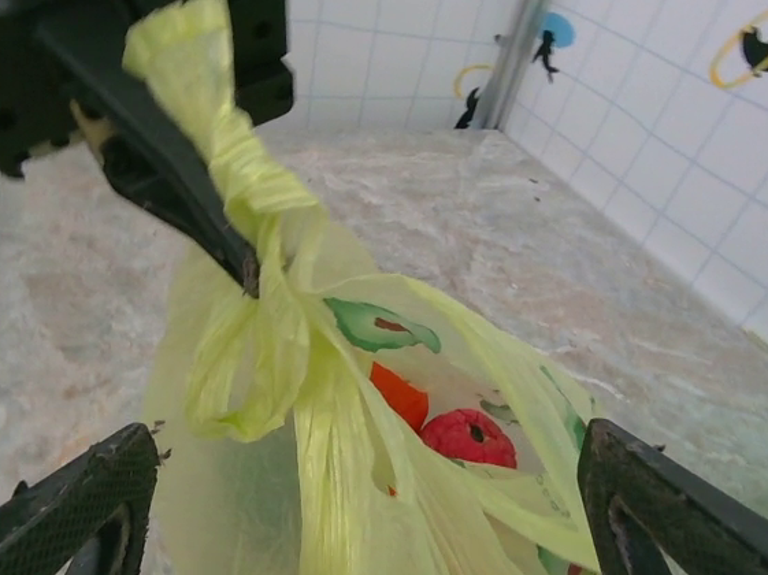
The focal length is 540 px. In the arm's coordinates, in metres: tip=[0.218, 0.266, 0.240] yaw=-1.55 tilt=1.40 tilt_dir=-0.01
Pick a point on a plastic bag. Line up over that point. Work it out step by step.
Plastic bag: at (274, 381)
Where the gripper would land: (330, 572)
Error right in the picture ≈ -0.019 m
Error up in the picture ≈ 0.037 m
Picture right, in the arm's axes = (cos(yaw), sin(yaw)) = (cos(-1.55), sin(-1.55)) = (0.021, -1.000)
Picture up, in the arm's axes = (-sin(yaw), cos(yaw)) = (1.000, 0.021)
Move = error right × picture right + error up × picture up = -0.019 × (0.021, -1.000) + 0.037 × (1.000, 0.021) = (0.037, 0.020) m
New position = tip + move = (0.218, 0.266) + (0.037, 0.020) = (0.255, 0.286) m
Distance to move = √(0.037² + 0.020²) = 0.042 m
Lined up to begin with (within 0.02 m)? 0.042 ≥ 0.02, so no
